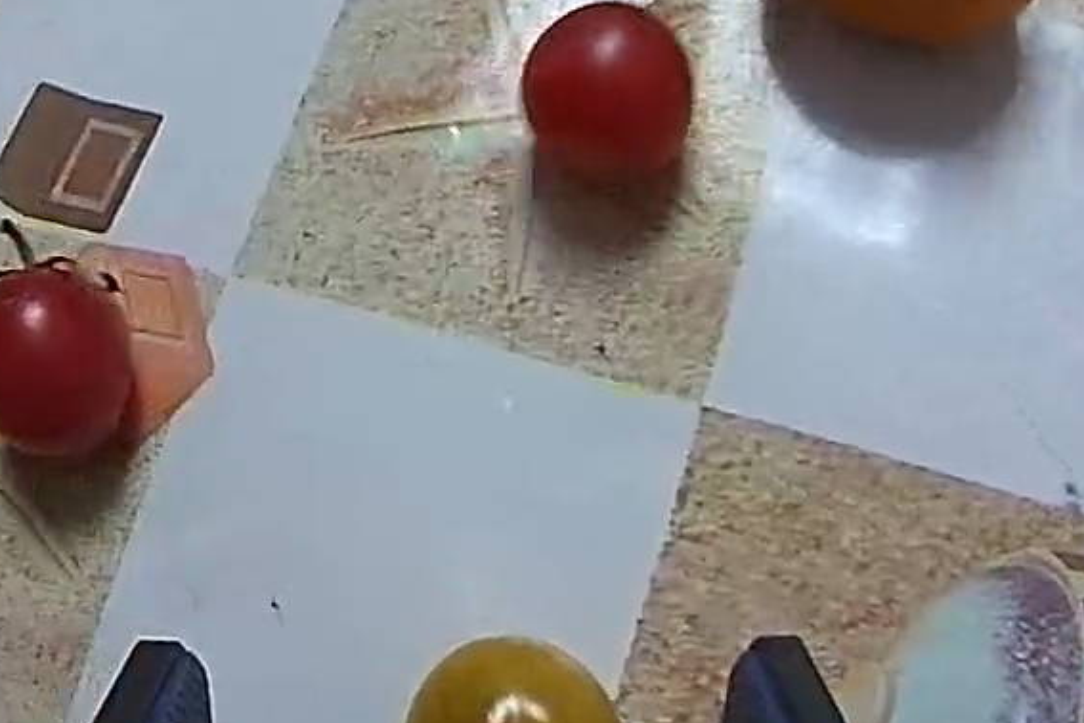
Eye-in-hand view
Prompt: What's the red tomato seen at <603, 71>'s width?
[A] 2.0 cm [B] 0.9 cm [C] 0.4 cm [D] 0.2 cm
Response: A

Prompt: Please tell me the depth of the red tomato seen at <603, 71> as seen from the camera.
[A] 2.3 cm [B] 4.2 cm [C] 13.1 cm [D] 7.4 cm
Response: C

